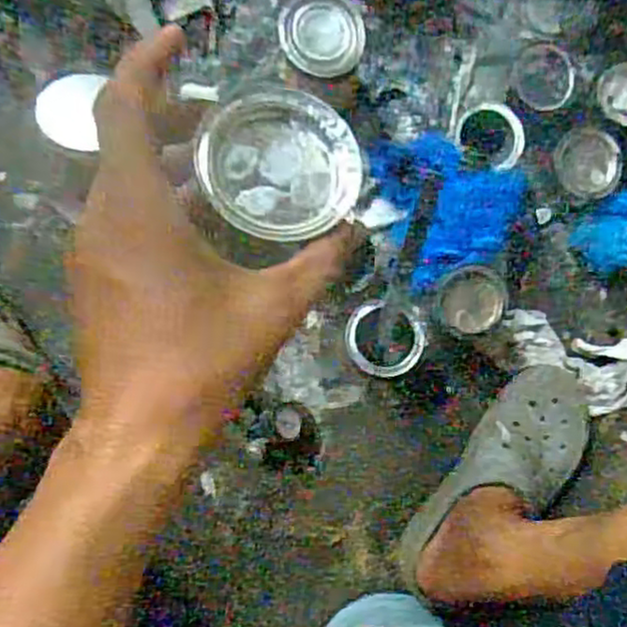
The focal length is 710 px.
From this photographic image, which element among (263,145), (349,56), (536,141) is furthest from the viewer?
(536,141)

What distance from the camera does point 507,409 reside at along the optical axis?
758mm

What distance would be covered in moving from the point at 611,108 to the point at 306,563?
575 millimetres

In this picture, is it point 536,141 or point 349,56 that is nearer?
point 349,56

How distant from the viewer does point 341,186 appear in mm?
351

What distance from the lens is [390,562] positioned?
76.1 centimetres

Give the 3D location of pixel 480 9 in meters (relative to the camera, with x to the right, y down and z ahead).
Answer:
(0.188, -0.330, 0.805)

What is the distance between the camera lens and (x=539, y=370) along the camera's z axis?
0.756 m

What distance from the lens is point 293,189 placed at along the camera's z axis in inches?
14.02

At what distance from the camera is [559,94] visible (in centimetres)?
73.9

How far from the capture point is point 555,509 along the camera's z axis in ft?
2.346

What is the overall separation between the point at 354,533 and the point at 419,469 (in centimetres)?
10.0

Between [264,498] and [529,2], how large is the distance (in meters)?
0.605

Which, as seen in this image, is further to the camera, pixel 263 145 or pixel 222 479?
pixel 222 479

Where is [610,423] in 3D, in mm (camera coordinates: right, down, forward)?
(362, 133, 814)

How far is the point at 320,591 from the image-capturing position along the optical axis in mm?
753

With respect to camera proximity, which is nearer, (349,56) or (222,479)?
(349,56)

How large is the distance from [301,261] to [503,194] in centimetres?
43.8

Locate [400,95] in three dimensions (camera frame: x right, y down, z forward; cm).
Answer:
(10.0, -23.4, 80.3)

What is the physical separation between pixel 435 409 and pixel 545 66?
378 mm

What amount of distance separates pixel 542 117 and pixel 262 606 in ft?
1.938

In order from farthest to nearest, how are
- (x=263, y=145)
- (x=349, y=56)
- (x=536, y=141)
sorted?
1. (x=536, y=141)
2. (x=349, y=56)
3. (x=263, y=145)

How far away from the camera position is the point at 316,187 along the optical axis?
0.357 m
